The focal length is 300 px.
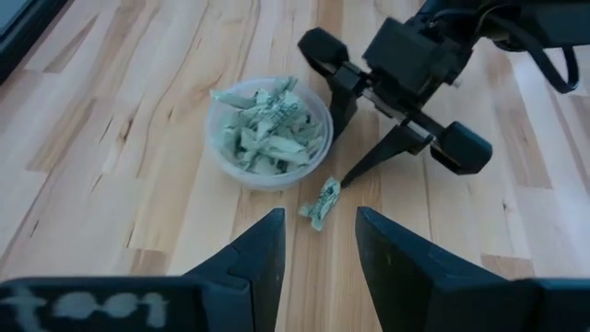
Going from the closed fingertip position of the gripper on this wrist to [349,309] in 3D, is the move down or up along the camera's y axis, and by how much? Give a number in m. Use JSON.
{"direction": "down", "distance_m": 0.091}

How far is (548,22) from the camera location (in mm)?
183

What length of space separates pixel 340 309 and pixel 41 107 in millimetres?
350

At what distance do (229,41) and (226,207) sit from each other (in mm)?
217

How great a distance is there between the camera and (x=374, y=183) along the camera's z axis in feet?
0.94

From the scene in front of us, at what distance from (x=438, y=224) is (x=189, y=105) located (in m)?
0.28

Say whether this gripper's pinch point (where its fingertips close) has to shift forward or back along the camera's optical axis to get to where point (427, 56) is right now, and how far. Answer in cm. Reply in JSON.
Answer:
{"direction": "forward", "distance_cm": 8.7}

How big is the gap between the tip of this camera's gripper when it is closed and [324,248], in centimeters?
15.4

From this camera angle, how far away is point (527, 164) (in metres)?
0.31

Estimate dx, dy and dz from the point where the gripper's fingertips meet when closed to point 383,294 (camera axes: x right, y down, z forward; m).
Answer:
(0.014, 0.016, -0.027)

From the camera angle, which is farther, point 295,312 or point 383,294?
point 295,312

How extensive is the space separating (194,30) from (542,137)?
429 mm

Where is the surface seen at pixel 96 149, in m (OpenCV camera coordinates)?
(-0.193, -0.019, 0.284)

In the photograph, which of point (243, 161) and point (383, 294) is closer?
point (383, 294)

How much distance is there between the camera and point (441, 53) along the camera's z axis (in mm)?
199

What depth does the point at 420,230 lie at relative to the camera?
0.27 metres

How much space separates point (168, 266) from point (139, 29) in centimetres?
29.9

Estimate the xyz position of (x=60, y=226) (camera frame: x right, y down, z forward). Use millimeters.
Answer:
(-199, 48, 248)

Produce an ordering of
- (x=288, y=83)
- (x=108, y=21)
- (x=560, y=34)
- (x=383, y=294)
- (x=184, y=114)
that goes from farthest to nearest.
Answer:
1. (x=108, y=21)
2. (x=184, y=114)
3. (x=288, y=83)
4. (x=560, y=34)
5. (x=383, y=294)

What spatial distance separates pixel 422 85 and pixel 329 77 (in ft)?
0.30

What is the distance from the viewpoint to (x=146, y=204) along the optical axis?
26.2 centimetres

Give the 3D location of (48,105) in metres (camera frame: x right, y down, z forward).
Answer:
(-0.256, -0.066, 0.304)

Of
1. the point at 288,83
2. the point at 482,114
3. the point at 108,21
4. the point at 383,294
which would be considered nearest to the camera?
the point at 383,294

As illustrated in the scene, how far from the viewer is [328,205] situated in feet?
0.88

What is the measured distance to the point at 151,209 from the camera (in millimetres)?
260

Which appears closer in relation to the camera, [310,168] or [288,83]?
[310,168]

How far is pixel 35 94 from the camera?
0.31 meters
